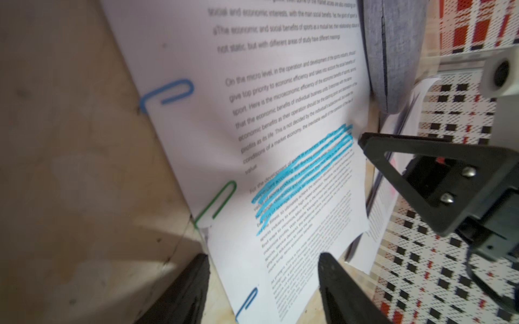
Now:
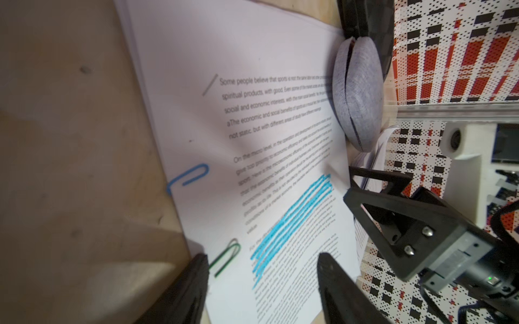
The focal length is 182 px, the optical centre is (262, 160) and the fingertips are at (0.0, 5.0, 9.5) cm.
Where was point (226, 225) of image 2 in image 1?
[219, 159]
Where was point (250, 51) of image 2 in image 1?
out of view
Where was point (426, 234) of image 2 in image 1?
[468, 175]
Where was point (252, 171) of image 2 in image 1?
[248, 100]
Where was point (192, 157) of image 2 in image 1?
[169, 68]
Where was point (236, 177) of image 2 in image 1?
[229, 104]
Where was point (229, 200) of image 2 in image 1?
[221, 132]
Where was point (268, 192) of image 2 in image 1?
[270, 130]
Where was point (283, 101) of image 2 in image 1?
[285, 14]
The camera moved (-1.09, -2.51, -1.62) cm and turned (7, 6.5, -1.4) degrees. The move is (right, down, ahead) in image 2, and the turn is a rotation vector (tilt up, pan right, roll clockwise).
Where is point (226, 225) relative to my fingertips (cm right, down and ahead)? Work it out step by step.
In image 1: (219, 159)
Lens distortion: small, but non-square pixels can throw off triangulation
Depth by eye ≈ 10.9 cm
Right of the camera ≈ -2.2 cm
Down from the camera ≈ 3.6 cm
From the fingertips = (right, down, depth) − fingertips = (-2.2, 3.6, 10.9) − (0.0, 5.0, 9.5) = (-2.2, -1.4, 1.4) cm
Is that point where the fingertips would close? no
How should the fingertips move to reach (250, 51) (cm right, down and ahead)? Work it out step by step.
In image 1: out of view, so can't triangulate
Depth by eye ≈ 10.3 cm
Right of the camera ≈ -0.7 cm
Down from the camera ≈ -5.8 cm
From the fingertips = (right, down, depth) − fingertips = (-0.7, -5.8, 10.3) − (0.0, 5.0, 9.5) = (-0.7, -10.8, 0.8) cm
Is that point where the fingertips would close? no
